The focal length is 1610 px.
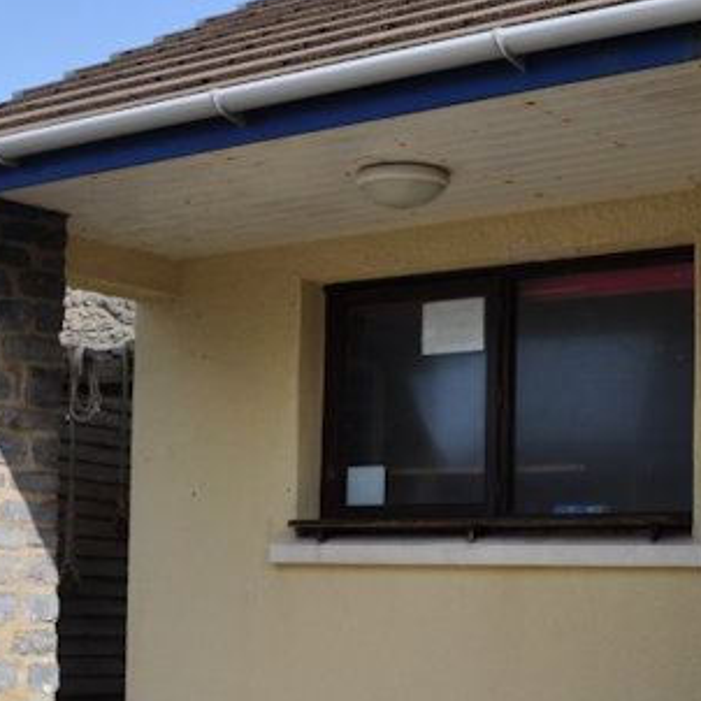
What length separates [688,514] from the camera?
6.94m

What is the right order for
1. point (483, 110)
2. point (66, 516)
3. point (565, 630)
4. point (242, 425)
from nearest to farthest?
point (483, 110) < point (565, 630) < point (242, 425) < point (66, 516)

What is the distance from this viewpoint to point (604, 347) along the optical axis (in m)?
7.50

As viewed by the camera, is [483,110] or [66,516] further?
[66,516]

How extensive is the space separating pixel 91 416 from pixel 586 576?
4.57m

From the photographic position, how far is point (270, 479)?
8341mm

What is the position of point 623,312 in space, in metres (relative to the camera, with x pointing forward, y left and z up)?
(7.47, -1.27, 0.18)

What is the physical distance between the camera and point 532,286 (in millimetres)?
7772

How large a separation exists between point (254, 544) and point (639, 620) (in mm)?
2266

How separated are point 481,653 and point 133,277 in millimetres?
2790

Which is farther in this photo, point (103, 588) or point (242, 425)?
point (103, 588)

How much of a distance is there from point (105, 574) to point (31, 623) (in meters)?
3.47

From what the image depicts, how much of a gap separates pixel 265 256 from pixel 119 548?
337 centimetres

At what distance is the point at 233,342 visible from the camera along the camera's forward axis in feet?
28.2

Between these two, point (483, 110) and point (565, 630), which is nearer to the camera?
point (483, 110)

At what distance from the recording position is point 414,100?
5711 mm

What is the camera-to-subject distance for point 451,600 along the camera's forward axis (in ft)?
24.8

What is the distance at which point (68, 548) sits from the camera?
1063 centimetres

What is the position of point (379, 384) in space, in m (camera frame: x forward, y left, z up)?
(8.30, -0.15, -0.17)

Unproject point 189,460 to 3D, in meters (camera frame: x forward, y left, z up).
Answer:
(8.71, 0.87, -0.59)

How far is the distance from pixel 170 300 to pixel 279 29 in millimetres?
2067

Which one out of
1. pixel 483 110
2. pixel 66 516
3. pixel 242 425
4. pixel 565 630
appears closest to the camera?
pixel 483 110

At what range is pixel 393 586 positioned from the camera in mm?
7771
